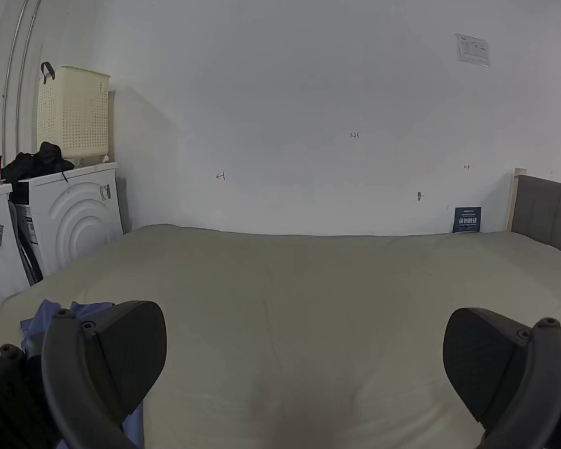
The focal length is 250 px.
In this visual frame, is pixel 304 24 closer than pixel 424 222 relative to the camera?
Yes

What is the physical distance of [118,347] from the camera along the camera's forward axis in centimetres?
6.4

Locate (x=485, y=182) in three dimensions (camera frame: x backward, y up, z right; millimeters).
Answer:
(-1004, 185, 1065)

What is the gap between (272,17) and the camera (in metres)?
0.925

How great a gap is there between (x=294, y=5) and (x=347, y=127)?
0.674 meters

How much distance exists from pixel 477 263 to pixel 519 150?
32.20 inches

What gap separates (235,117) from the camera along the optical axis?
1.102 metres

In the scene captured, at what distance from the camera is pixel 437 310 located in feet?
1.789

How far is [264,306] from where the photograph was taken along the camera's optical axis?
63.4 centimetres

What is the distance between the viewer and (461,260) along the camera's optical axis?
0.769 m

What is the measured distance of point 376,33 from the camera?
878mm

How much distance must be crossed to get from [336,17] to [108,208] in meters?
1.475

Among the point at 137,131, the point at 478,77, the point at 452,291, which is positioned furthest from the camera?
the point at 137,131

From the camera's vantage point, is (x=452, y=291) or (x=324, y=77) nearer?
(x=452, y=291)

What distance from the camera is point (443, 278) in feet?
2.252

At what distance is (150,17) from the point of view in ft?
3.231

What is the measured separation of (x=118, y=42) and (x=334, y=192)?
5.134 feet

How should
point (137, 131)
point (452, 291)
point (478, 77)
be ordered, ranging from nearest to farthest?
point (452, 291) < point (478, 77) < point (137, 131)

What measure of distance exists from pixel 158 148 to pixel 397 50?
1306 millimetres

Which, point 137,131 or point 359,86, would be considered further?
point 137,131

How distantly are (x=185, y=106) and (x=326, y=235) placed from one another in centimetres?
95.7

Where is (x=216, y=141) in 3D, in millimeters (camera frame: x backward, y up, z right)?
(-1148, 394, -316)

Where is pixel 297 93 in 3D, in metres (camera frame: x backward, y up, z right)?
(-1.028, 0.591, 0.069)
